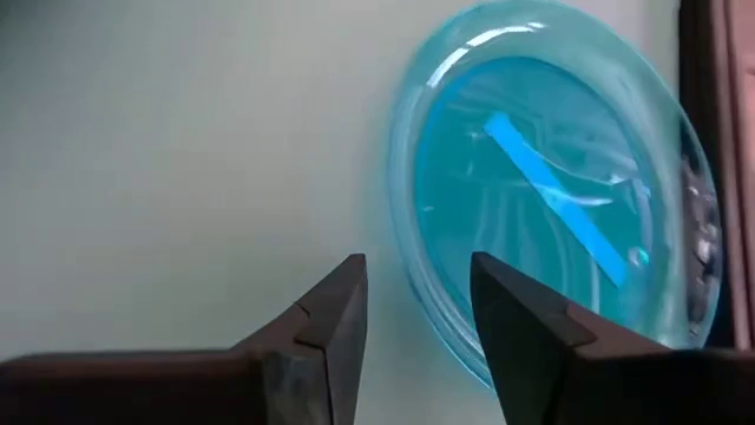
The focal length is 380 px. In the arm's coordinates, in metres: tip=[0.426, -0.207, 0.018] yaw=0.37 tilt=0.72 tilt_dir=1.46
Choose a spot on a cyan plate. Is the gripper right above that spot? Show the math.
Cyan plate: pixel (555, 188)
Going straight down, the gripper lands at: (400, 282)
Offset right in the image ≈ 0.066 m
Offset up in the image ≈ 0.039 m
Image right, in the arm's axes = (cos(yaw), sin(yaw)) = (cos(0.37), sin(0.37)) = (0.932, 0.362)
Image up, in the arm's axes = (-sin(yaw), cos(yaw)) = (-0.362, 0.932)
Move = offset right × image right + offset up × image up = 0.066 × (0.932, 0.362) + 0.039 × (-0.362, 0.932) = (0.047, 0.060) m
Target = tip + move = (0.426, -0.207) + (0.047, 0.060) = (0.473, -0.147) m
Distance to move = √(0.047² + 0.060²) = 0.076 m
Lined up (within 0.02 m)? 0.076 ≥ 0.02, so no
